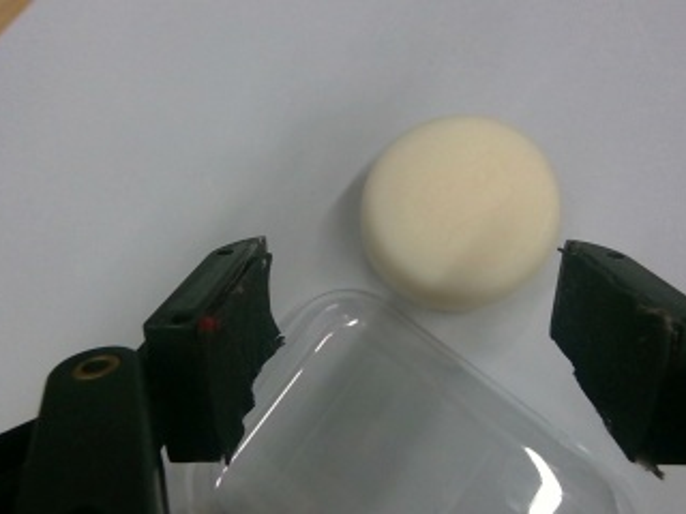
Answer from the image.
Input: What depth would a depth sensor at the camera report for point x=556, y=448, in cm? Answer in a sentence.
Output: I'd estimate 15.9 centimeters.
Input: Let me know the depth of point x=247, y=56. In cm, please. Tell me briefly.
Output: Maybe 21.3 centimeters.
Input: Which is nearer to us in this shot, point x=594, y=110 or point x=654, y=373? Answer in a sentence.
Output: I'd say point x=654, y=373.
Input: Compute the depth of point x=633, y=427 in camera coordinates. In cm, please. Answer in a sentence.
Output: Point x=633, y=427 sits about 7.2 centimeters away.
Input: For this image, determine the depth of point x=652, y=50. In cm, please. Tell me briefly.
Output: Depth: 18.7 centimeters.
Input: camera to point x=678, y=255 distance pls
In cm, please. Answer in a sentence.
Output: That's 16.7 centimeters.
